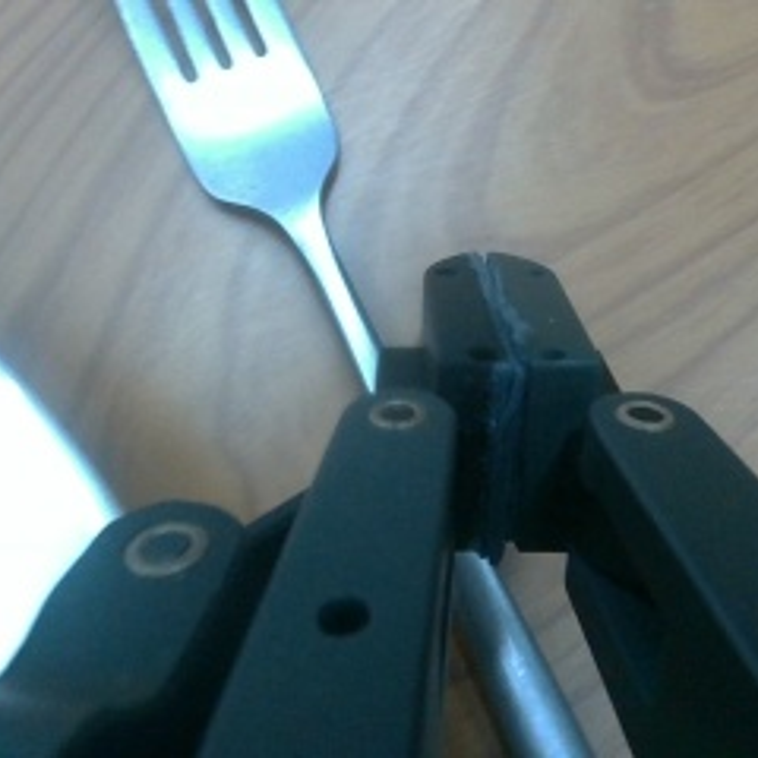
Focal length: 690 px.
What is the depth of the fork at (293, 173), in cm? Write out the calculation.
Physical size ≈ 1.9 cm
Edges: (228, 204), (336, 153)
Size in pixels = √((336 - 228)² + (204 - 153)²) = 119 px
Distance = focal length · physical size / size in pixels = 690 · 1.9 / 119 = 11.0 cm
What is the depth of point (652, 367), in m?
0.12
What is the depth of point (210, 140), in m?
0.11
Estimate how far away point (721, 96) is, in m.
0.12
